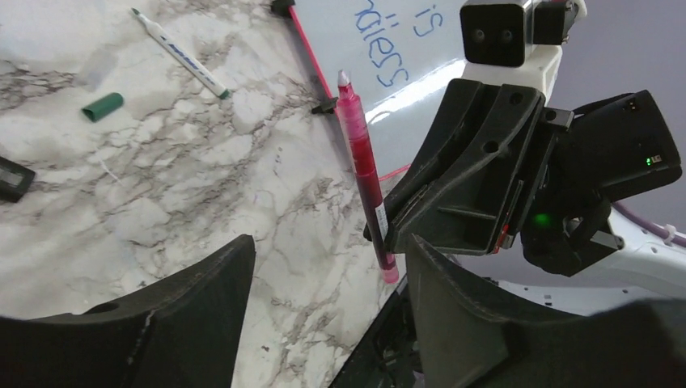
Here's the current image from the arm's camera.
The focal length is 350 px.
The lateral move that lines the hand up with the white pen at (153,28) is 177 mm left.
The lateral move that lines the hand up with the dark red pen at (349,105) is 8 mm right.
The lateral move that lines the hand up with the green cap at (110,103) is 183 mm left.
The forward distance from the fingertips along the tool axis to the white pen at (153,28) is 261 mm.
